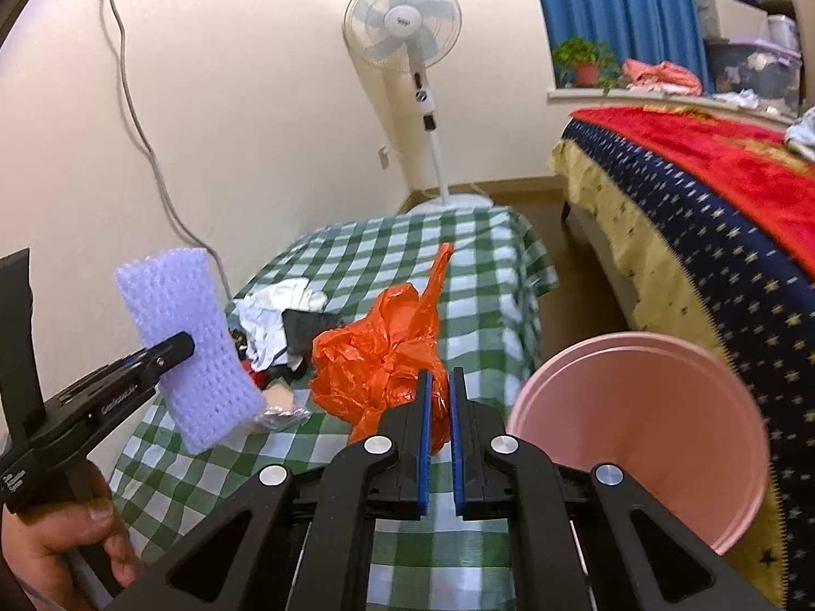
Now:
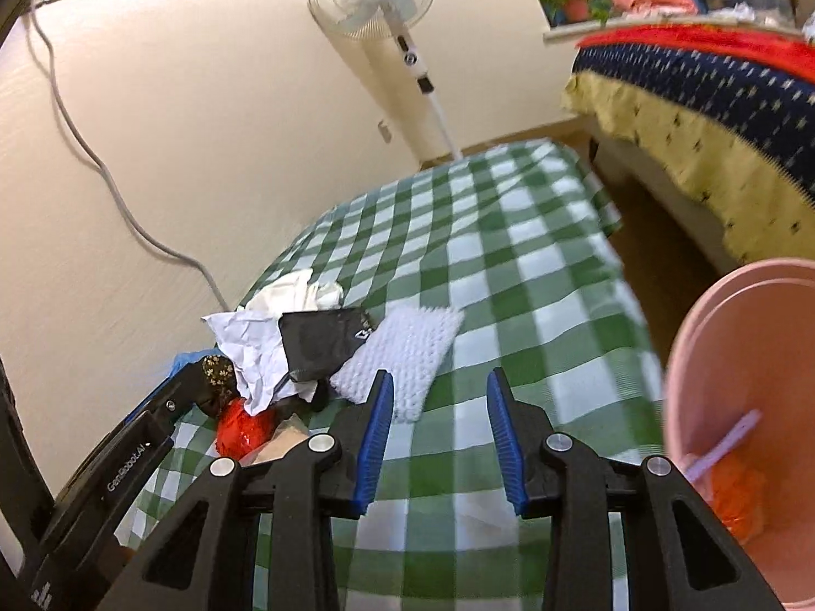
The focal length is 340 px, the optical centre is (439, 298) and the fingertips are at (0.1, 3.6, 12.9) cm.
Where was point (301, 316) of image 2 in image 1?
[297, 313]
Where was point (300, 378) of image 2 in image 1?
[292, 353]
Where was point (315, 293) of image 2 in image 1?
[308, 298]
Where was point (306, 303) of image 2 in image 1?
[300, 304]
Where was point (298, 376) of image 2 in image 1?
[291, 351]
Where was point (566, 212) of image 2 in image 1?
[494, 274]
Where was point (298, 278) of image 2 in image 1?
[296, 284]
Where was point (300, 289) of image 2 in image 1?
[297, 293]
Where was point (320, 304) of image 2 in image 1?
[310, 306]
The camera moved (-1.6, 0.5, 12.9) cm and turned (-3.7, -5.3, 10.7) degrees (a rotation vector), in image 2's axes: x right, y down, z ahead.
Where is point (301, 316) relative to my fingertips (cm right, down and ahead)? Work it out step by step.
Same point in image 1: (297, 313)
Lens distortion: too large to triangulate
Depth ≈ 25.5 cm
Right of the camera ≈ -11.0 cm
Down from the camera ≈ 1.4 cm
Offset = (right, down, depth) - fingertips = (-11.0, 1.4, 25.5) - (0.1, 3.6, 12.9) = (-11.1, -2.2, 12.6) cm
Is that point where the fingertips would close? no
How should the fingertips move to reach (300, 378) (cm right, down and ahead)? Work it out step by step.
Same point in image 1: (292, 353)
Lens distortion: too large to triangulate
Depth ≈ 21.0 cm
Right of the camera ≈ -9.3 cm
Down from the camera ≈ 5.4 cm
Offset = (right, down, depth) - fingertips = (-9.3, 5.4, 21.0) - (0.1, 3.6, 12.9) = (-9.4, 1.8, 8.1) cm
Is that point where the fingertips would close? no
